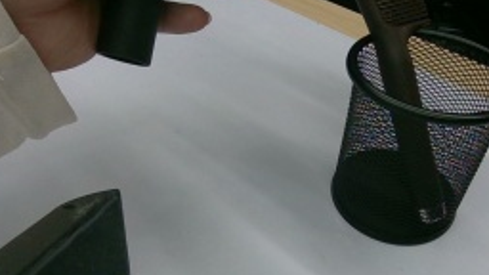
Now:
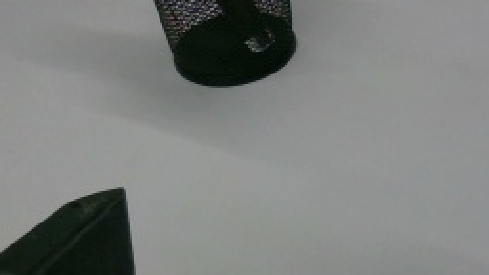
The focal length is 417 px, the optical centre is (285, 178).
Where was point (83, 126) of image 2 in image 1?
[239, 245]
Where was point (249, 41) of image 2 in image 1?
[423, 209]
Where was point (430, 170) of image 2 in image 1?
out of view
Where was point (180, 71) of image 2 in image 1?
[338, 206]
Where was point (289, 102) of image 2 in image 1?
out of view
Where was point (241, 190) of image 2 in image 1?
out of view
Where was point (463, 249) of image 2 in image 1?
out of view
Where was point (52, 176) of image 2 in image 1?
out of view
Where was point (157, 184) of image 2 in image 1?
out of view
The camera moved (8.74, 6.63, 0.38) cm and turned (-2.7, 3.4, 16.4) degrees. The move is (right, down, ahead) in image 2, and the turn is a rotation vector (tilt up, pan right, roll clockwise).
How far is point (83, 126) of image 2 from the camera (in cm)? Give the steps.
Same point in image 1: (239, 245)
Lens distortion: small
Without the rotation = (239, 245) rotated by (2.7, -3.4, -16.4) degrees = (233, 239)
Shift in x = 233 − 83 = 150 px
Pixels from centre = 233 − 285 = -52 px
Depth = (focal length × move right − pixels from centre × move ahead) ÷ shift = (417 × 8.74 − (-52) × 0.38) ÷ 150 = (3644.58 − (-19.76)) ÷ 150 = 3664.34 ÷ 150 = 24.4 cm
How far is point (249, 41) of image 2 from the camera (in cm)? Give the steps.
Same point in image 1: (423, 209)
Lens distortion: small
Without the rotation = (423, 209) rotated by (2.7, -3.4, -16.4) degrees = (397, 153)
Shift in x = 397 − 249 = 148 px
Pixels from centre = 397 − 285 = 112 px
Depth = (focal length × move right − pixels from centre × move ahead) ÷ shift = (417 × 8.74 − 112 × 0.38) ÷ 148 = (3644.58 − 42.56) ÷ 148 = 3602.02 ÷ 148 = 24.3 cm
